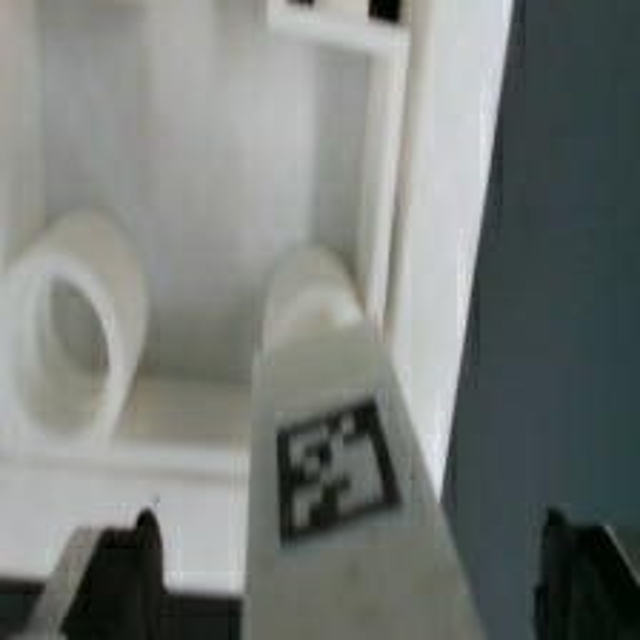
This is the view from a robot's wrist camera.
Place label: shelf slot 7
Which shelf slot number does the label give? Slot 7
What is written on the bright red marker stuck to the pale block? The marker isn't red; it's a black-and-white square pattern with no readable writing.
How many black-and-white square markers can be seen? There is one black-and-white square marker.
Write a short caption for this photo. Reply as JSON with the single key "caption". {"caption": "A pale block with a black-and-white square marker in front of a white tray-like part, seen from a gripper's camera"}
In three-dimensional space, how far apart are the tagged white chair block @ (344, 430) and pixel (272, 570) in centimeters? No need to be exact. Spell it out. two centimetres
